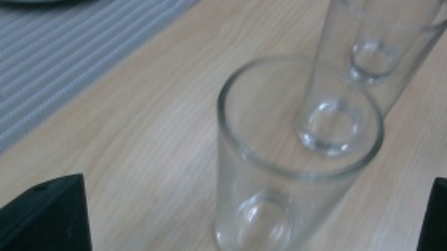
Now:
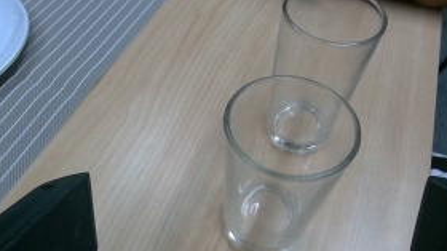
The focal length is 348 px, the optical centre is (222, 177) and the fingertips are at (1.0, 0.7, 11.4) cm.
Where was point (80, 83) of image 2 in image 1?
[178, 3]
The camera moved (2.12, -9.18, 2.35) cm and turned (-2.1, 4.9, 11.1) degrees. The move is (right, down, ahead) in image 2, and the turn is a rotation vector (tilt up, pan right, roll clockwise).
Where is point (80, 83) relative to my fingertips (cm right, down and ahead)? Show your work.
In image 1: (178, 3)
Lens distortion: small
Corrected for the turn = (178, 3) rotated by (2.1, -4.9, -11.1) degrees = (111, -1)
Shift in y = -1 - 83 = -84 px
Pixels from centre = -1 - 177 = -178 px
Depth = (focal length · move down - pixels from centre · move ahead) / shift = (348 · (-9.18) - (-178) · 2.35) / (-84) = (-3194.64 - (-418.3)) / (-84) = -2776.34 / (-84) = 33.1 cm
Right of the camera = (x - centre x) · depth / focal length = (80 - 222) · 33.1 / 348 = -13.5 cm
Down from the camera = (y - centre y) · depth / focal length = (83 - 177) · 33.1 / 348 = -8.9 cm
Offset = (right, down, depth) - fingertips = (-13.5, -8.9, 33.1) - (1.0, 0.7, 11.4) = (-14.5, -9.6, 21.7) cm
Would the fingertips close on that exact spot? no
